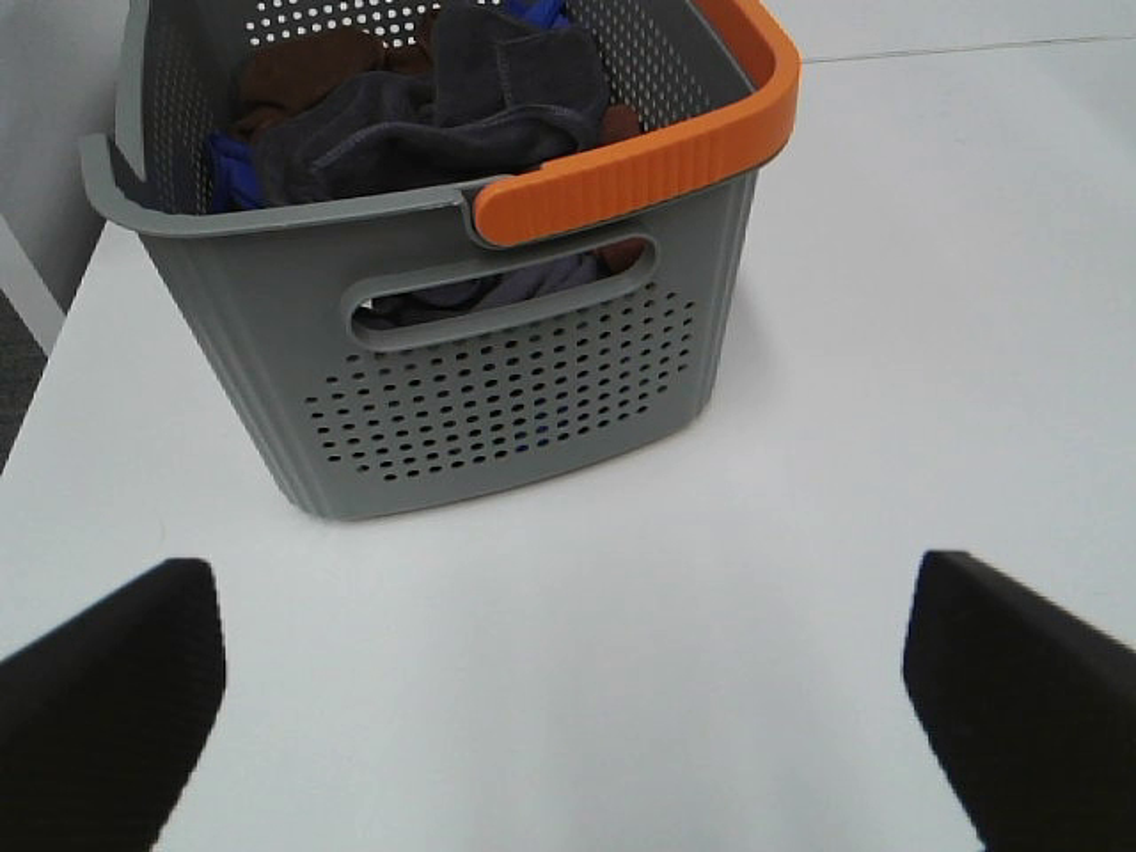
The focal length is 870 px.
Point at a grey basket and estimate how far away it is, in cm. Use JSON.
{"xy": [368, 425], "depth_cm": 36.8}
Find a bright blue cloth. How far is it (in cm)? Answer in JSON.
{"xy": [238, 190], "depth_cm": 50.0}
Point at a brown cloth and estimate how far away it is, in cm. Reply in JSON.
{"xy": [290, 75], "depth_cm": 57.2}
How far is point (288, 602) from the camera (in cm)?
40.2
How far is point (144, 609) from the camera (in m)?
0.100
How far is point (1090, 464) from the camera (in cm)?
43.7
